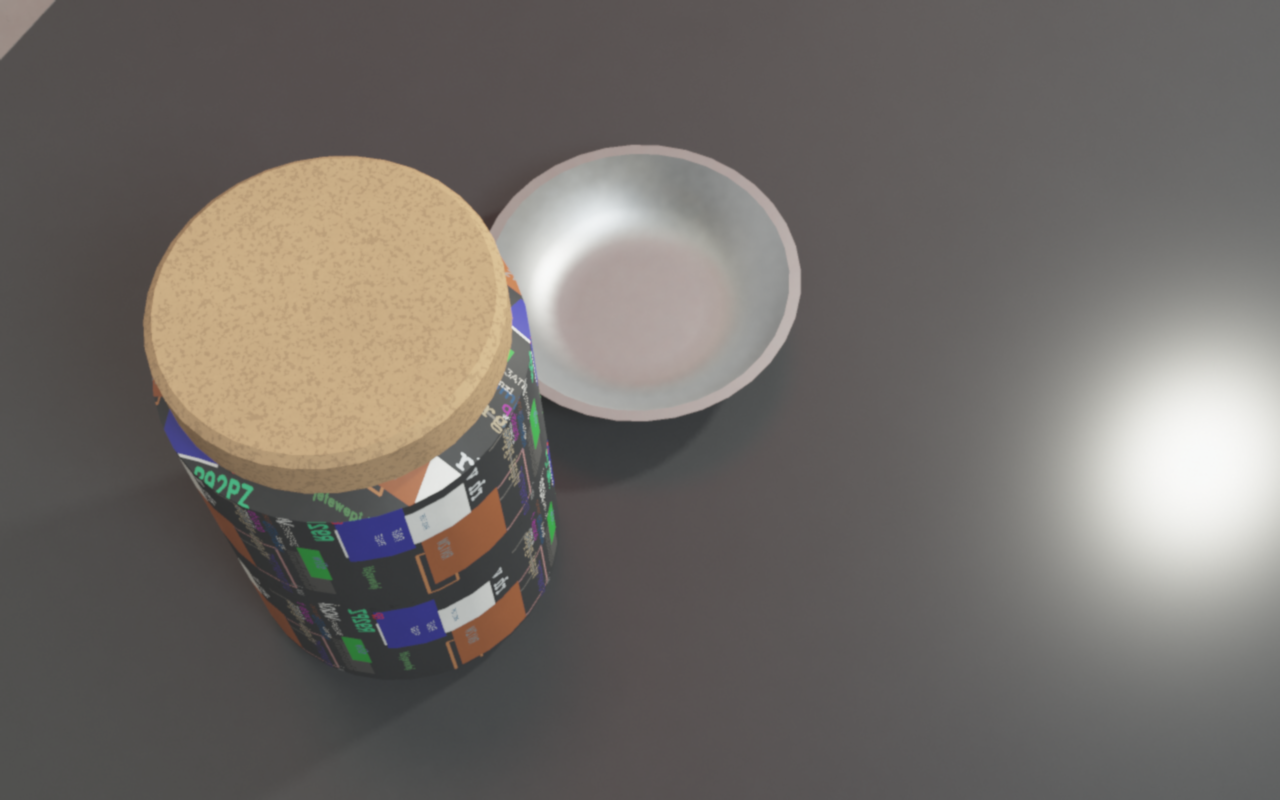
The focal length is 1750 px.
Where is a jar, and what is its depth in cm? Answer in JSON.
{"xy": [360, 411], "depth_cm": 33.6}
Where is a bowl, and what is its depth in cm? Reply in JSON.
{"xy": [648, 280], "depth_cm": 48.7}
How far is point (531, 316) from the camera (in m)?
0.48
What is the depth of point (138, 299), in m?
0.49
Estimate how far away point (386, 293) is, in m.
0.35
